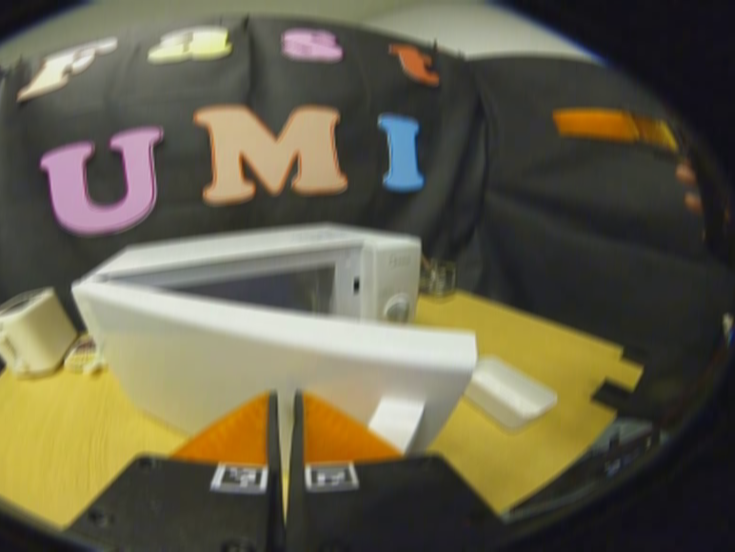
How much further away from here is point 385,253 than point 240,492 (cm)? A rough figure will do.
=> 33cm
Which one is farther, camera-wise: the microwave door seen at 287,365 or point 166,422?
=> point 166,422
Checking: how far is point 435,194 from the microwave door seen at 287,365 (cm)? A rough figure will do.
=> 86cm
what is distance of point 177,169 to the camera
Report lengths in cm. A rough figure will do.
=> 51cm
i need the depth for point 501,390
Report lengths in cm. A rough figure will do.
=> 37cm
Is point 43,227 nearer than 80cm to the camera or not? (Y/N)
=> Y
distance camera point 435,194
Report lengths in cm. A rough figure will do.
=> 89cm
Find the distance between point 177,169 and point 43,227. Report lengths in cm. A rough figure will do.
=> 36cm
